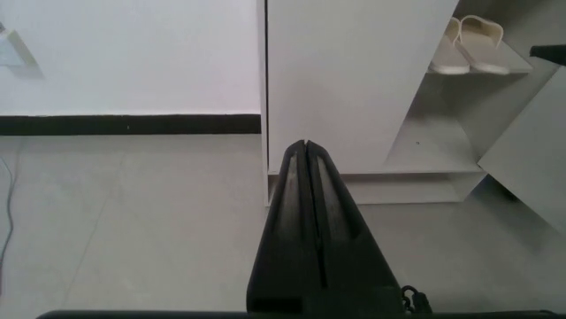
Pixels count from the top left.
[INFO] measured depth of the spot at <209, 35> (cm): 53.7
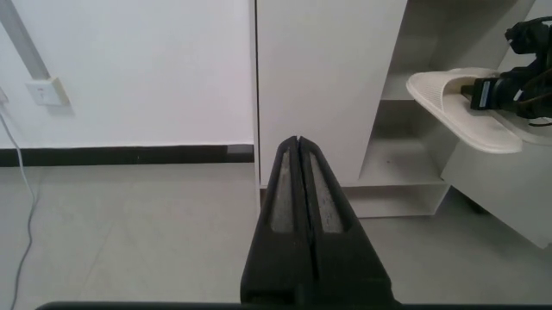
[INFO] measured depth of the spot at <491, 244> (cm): 63.2
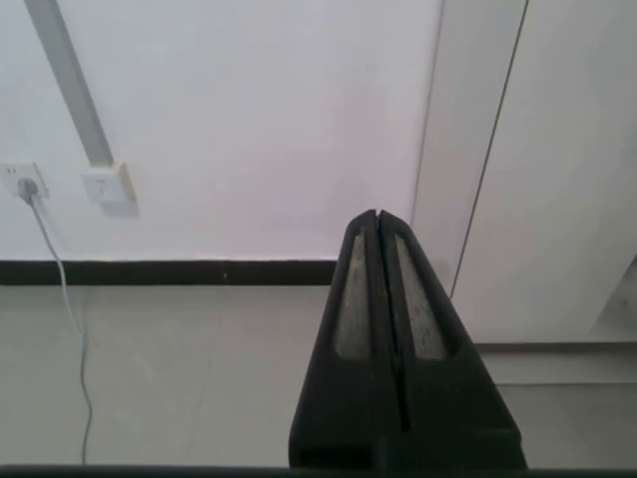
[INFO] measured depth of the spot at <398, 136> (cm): 61.9
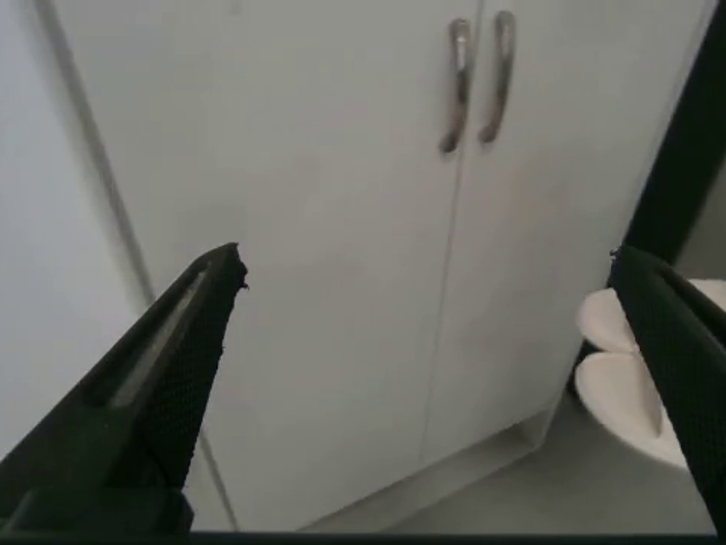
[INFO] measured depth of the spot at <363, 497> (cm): 48.1
